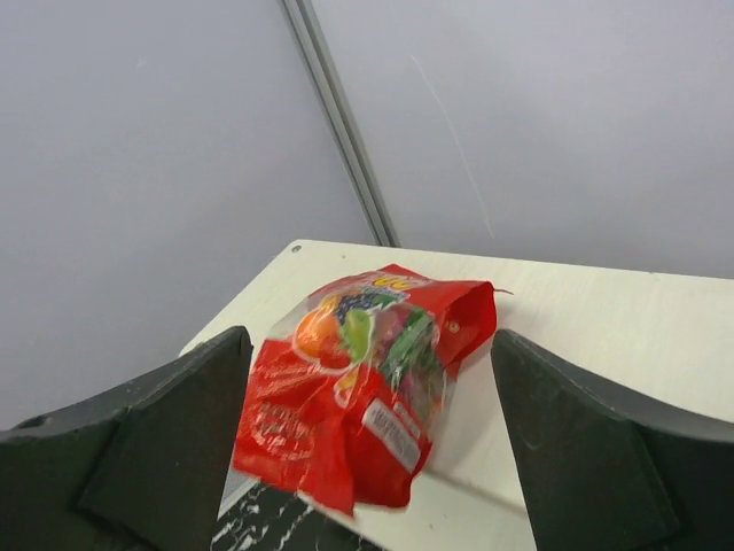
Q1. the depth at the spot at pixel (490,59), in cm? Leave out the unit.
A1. 44.0

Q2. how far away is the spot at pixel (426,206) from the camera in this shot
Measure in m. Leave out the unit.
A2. 0.674

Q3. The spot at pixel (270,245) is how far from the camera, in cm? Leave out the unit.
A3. 67.9

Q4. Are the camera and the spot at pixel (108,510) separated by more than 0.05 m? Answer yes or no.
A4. Yes

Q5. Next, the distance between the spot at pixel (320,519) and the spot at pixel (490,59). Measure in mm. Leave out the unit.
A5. 620

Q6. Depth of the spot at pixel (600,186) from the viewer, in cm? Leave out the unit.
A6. 44.4

